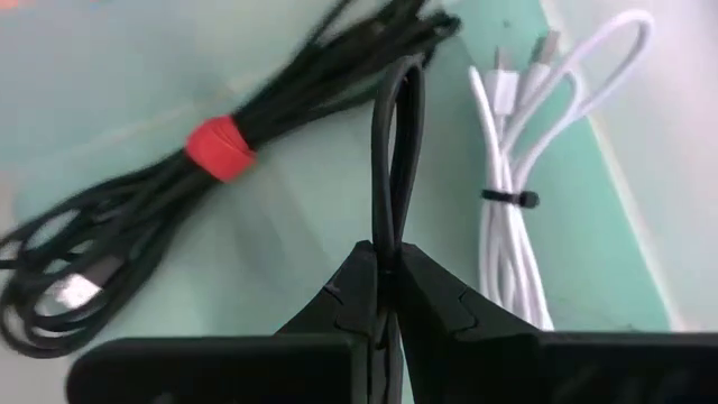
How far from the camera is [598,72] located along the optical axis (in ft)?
0.479

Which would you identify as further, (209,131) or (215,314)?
(215,314)

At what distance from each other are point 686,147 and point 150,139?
0.714 feet

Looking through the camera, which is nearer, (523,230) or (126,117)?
(523,230)

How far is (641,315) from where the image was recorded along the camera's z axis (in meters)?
0.147

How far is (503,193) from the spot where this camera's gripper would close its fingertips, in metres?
0.049

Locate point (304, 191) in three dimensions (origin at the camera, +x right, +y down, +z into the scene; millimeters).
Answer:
(-21, -4, 147)

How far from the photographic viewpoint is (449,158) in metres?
0.147

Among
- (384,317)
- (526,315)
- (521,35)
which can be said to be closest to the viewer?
(384,317)

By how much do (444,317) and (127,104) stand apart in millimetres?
150

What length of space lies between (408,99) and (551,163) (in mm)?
77

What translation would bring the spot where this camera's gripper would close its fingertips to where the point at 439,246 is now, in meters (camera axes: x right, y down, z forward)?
(0.022, 0.000, 0.038)

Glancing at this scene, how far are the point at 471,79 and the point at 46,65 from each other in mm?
169

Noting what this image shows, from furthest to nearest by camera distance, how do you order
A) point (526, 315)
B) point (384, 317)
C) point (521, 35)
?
point (521, 35) → point (526, 315) → point (384, 317)

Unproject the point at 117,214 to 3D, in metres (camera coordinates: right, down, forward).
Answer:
(-0.086, 0.005, 0.130)

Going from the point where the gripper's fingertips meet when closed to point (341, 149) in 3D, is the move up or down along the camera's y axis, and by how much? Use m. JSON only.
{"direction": "up", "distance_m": 0.039}

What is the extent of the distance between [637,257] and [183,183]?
0.587 ft

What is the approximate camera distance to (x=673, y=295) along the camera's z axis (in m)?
0.147

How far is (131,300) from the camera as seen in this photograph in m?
0.148

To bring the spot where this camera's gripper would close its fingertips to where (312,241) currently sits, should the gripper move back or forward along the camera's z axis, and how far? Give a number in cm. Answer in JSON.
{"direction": "forward", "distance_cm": 3.8}

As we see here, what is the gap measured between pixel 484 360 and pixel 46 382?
0.605ft

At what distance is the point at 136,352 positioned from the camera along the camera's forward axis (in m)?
0.035

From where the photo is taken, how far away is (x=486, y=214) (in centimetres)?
13.3

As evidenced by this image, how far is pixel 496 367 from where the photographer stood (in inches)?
1.77

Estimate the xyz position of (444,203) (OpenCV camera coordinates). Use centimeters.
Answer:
(3.5, 0.1, 14.7)

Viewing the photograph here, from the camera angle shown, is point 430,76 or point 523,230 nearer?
point 523,230

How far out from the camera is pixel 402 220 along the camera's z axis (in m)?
0.106
